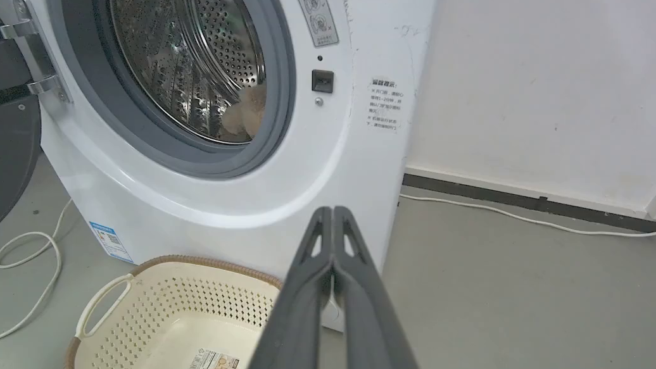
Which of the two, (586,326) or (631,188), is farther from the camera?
(631,188)

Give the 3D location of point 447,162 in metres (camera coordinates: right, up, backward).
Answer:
(0.342, 0.064, -0.897)

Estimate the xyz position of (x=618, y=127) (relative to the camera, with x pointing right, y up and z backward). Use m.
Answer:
(0.677, 0.134, -0.714)

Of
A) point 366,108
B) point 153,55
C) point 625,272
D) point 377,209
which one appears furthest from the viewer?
point 625,272

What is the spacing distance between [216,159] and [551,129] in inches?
30.72

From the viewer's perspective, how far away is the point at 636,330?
60.6 centimetres

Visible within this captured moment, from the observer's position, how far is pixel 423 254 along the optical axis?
2.507 ft

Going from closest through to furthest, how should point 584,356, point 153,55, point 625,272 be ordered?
point 153,55 < point 584,356 < point 625,272

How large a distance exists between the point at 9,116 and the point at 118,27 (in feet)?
0.64

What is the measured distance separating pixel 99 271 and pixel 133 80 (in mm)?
477

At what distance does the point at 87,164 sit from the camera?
0.51 m

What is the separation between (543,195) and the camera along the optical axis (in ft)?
2.78

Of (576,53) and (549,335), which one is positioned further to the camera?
(576,53)

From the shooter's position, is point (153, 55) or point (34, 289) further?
point (34, 289)

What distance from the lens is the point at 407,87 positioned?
0.28 m

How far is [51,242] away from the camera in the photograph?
75.8 cm

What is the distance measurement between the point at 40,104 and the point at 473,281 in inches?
34.62

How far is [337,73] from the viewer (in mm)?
316

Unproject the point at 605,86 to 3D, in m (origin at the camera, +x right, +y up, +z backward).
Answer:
(0.611, 0.217, -0.678)

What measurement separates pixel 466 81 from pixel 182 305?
81.1 centimetres

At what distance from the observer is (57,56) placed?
423mm

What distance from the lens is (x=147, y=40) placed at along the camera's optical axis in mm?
491

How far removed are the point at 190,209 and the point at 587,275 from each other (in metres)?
0.88
